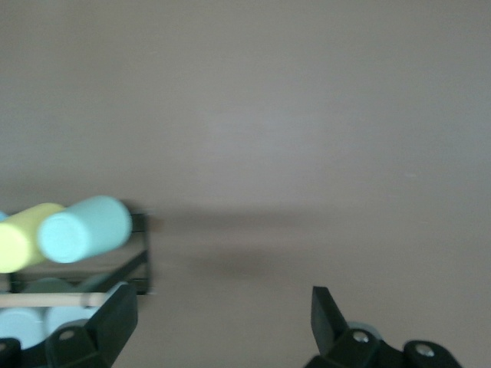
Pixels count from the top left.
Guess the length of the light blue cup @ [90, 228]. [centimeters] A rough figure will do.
Somewhere around 11 centimeters.

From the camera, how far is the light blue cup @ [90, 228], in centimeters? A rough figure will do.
Its depth is about 34 centimeters.

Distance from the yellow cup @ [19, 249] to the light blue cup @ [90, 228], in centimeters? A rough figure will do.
Around 7 centimeters.

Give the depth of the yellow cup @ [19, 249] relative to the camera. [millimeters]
316 millimeters.

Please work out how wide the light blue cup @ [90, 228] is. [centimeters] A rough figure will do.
The light blue cup @ [90, 228]: about 7 centimeters.

